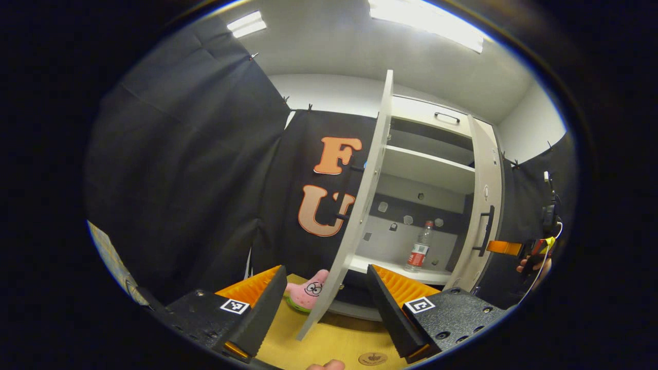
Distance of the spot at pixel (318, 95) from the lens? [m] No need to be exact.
1.36 metres
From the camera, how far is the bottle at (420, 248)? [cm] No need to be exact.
48 centimetres
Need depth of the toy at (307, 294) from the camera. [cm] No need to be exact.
56 centimetres
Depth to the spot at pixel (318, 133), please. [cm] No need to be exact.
111 centimetres
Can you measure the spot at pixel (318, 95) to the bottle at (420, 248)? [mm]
1593 millimetres
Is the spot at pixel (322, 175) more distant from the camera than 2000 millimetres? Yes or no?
No
